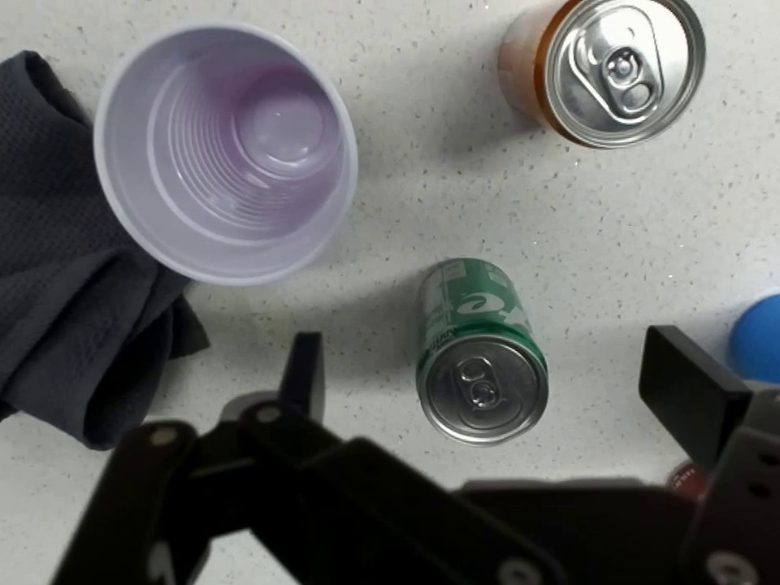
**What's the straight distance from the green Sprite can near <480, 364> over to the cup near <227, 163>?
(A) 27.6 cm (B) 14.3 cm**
(B) 14.3 cm

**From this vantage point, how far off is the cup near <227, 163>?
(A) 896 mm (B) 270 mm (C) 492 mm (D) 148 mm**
(B) 270 mm

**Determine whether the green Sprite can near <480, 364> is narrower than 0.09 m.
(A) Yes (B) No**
(A) Yes

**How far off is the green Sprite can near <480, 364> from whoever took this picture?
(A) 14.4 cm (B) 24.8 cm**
(B) 24.8 cm

